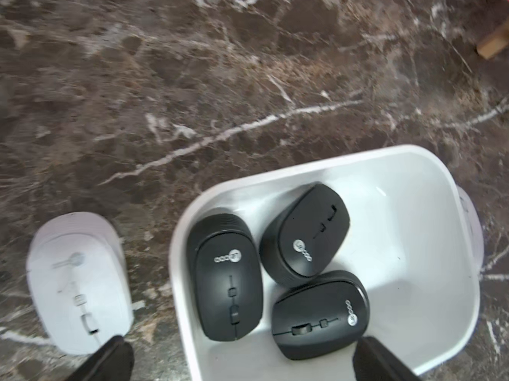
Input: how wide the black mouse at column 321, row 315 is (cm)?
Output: 5.8 centimetres
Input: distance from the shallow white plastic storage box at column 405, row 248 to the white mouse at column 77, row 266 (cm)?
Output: 29.9 centimetres
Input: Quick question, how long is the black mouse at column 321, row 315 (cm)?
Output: 8.9 centimetres
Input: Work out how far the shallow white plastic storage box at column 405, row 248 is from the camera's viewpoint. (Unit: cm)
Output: 26.9 centimetres
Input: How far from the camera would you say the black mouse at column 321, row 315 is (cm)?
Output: 21.3 centimetres
